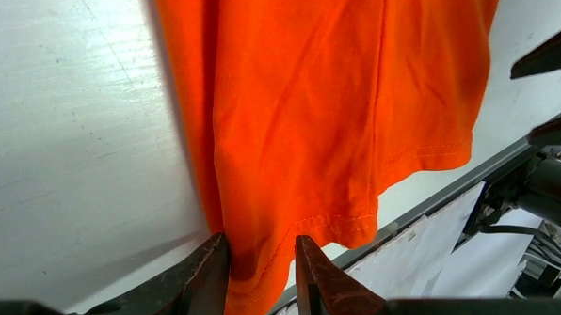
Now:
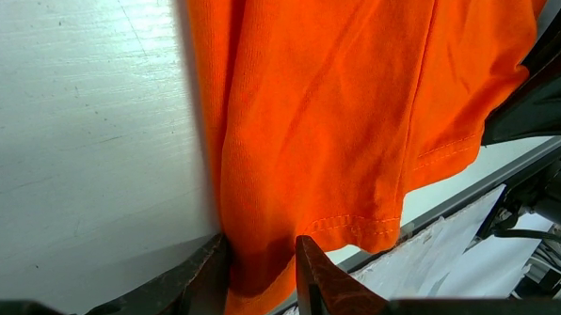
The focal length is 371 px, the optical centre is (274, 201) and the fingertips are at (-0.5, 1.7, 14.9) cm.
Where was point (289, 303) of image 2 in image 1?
[283, 303]
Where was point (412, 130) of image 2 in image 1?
[377, 133]
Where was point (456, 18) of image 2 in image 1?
[411, 33]
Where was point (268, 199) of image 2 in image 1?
[254, 203]
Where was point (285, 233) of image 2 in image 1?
[271, 234]
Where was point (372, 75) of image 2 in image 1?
[335, 87]
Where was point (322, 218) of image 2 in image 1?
[303, 219]
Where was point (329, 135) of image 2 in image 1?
[302, 143]
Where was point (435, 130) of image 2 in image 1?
[403, 133]
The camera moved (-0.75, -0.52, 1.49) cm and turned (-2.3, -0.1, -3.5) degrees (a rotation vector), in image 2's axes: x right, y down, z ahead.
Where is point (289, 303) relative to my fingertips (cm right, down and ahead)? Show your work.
Match in image 1: (283, 303)
Lens distortion: small
Corrected for the turn = (283, 303) rotated by (2.3, 0.1, 3.5) degrees = (278, 288)
Parallax in y = 288 - 303 = -15 px
Pixels from centre = 288 - 201 = 87 px
Depth = (focal length · move down - pixels from centre · move ahead) / parallax = (371 · (-0.52) - 87 · 1.49) / (-15) = (-192.92 - 129.63) / (-15) = -322.55 / (-15) = 21.5 cm
Right of the camera = (x - centre x) · depth / focal length = (289 - 274) · 21.5 / 371 = 0.9 cm
Down from the camera = (y - centre y) · depth / focal length = (303 - 201) · 21.5 / 371 = 5.9 cm
From the fingertips = (right, down, depth) - fingertips = (0.9, 5.9, 21.5) - (-0.5, 1.7, 14.9) = (1.4, 4.2, 6.6) cm
Between the fingers? no
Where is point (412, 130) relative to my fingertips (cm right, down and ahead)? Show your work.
Match in image 1: (377, 133)
Lens distortion: small
Corrected for the turn = (377, 133) rotated by (2.3, 0.1, 3.5) degrees = (383, 124)
Parallax in x = 383 - 412 = -29 px
Pixels from centre = 383 - 274 = 109 px
Depth = (focal length · move right - pixels from centre · move ahead) / parallax = (371 · (-0.75) - 109 · 1.49) / (-29) = (-278.25 - 162.41) / (-29) = -440.66 / (-29) = 15.2 cm
Right of the camera = (x - centre x) · depth / focal length = (412 - 274) · 15.2 / 371 = 5.7 cm
Down from the camera = (y - centre y) · depth / focal length = (130 - 201) · 15.2 / 371 = -2.9 cm
From the fingertips = (right, down, depth) - fingertips = (5.7, -2.9, 15.2) - (-0.5, 1.7, 14.9) = (6.2, -4.6, 0.3) cm
Between the fingers? no
